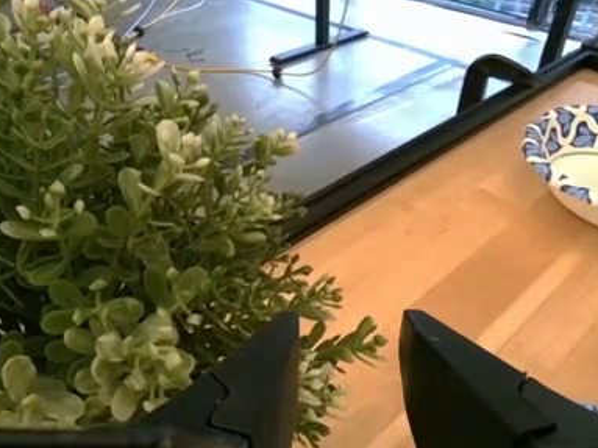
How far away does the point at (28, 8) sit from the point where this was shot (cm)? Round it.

13 centimetres

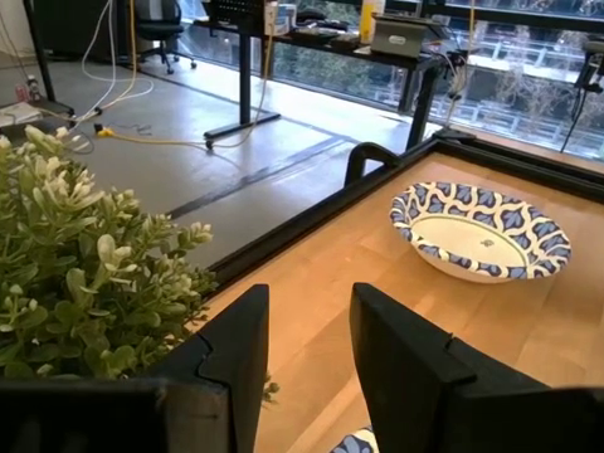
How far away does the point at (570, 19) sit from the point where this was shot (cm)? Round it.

284 centimetres

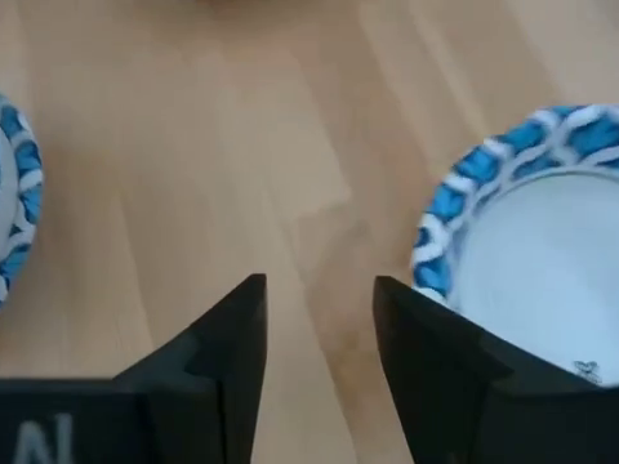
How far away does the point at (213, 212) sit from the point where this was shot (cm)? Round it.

25 centimetres

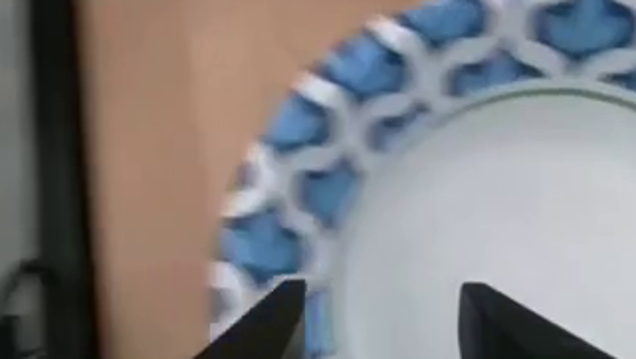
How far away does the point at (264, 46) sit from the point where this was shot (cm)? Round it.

25 centimetres

